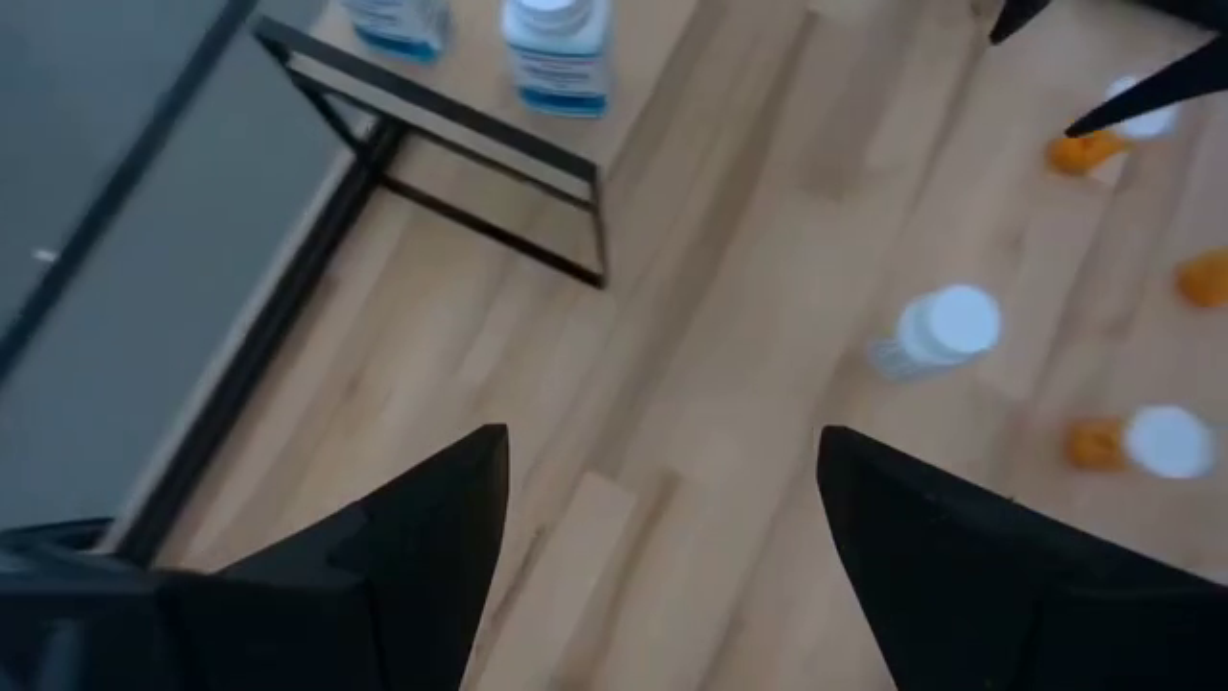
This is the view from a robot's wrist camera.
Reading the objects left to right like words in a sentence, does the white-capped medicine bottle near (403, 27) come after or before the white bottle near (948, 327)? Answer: before
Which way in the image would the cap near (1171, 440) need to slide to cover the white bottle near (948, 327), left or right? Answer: left
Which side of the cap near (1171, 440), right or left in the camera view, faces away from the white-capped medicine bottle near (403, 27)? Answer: right
